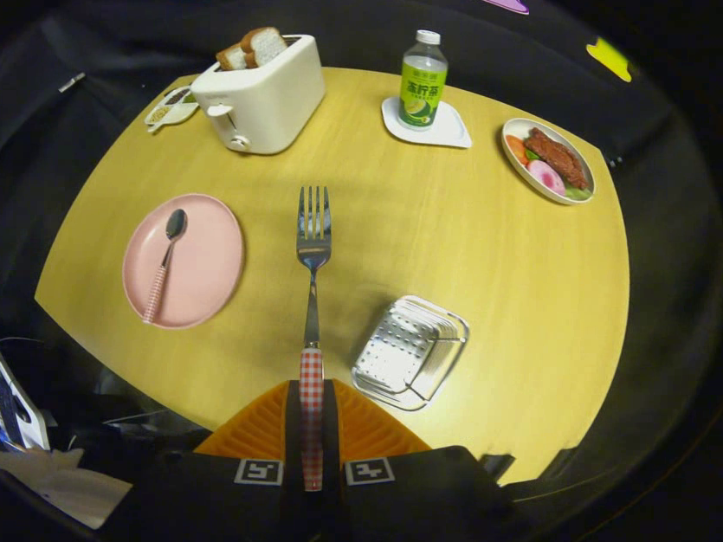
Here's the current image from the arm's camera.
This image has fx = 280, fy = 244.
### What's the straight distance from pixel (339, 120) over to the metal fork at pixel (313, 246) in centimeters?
37.2 cm

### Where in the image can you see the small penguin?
Not found

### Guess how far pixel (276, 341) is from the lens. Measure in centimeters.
31.4 cm

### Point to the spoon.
(164, 263)

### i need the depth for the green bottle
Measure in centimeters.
29.7 cm

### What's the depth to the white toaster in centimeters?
28.0 cm

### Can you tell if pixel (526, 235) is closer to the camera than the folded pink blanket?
No folded pink blanket in this image

